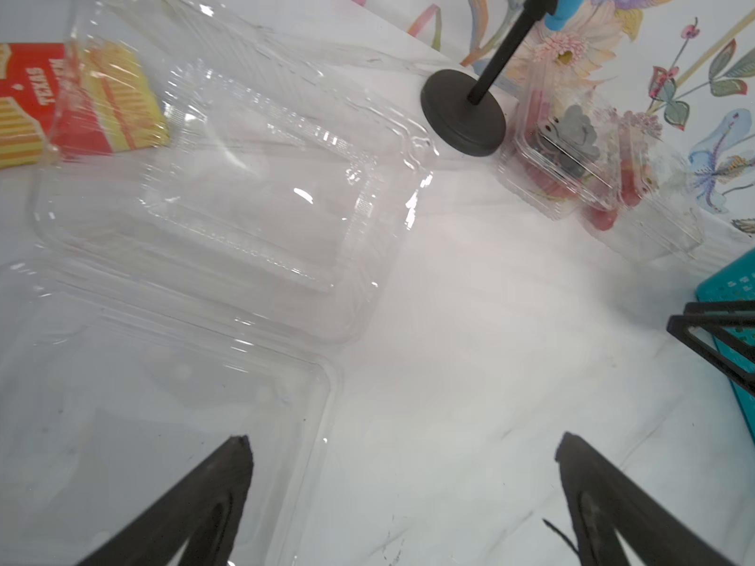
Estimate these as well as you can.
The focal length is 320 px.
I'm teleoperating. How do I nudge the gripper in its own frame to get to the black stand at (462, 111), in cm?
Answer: 6.3 to the right; 8.2 up; 33.2 forward
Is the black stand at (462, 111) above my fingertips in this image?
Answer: yes
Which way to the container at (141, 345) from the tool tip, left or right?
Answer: left
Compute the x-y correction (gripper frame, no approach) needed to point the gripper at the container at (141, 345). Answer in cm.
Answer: 14.9 to the left; 2.5 down
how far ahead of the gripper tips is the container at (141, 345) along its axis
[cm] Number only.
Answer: 8.1
